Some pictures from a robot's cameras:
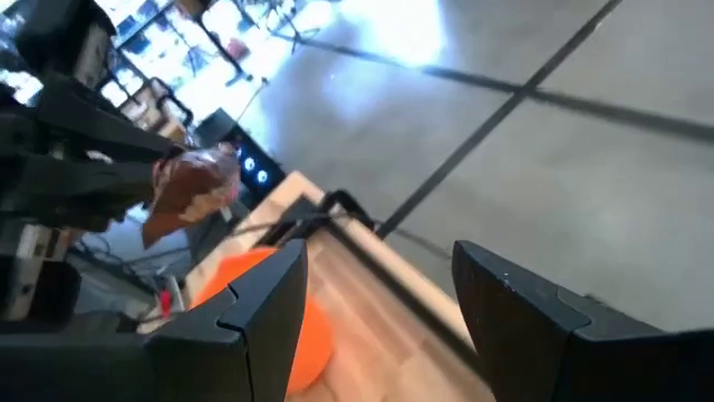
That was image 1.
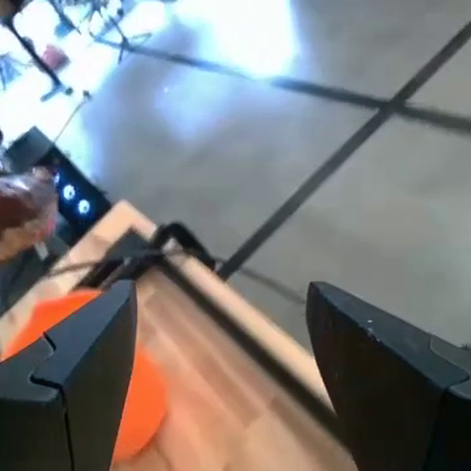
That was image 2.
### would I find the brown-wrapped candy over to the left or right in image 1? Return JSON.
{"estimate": "left"}

